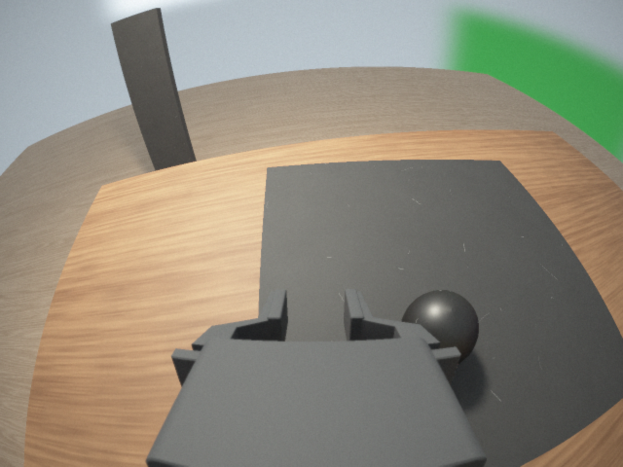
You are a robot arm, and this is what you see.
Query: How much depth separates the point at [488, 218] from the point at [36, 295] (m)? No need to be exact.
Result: Around 0.91 m
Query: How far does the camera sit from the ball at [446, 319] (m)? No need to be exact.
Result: Around 0.16 m
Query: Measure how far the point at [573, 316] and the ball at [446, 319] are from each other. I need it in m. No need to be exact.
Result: Around 0.19 m
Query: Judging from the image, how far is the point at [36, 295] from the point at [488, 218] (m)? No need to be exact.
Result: Around 2.17 m
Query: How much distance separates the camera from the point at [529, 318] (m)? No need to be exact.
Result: Around 0.21 m
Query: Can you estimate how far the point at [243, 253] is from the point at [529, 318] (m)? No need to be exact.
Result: Around 0.28 m
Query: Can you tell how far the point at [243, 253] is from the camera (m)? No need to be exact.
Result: Around 0.28 m
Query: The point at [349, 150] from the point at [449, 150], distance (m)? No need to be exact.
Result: Around 0.16 m
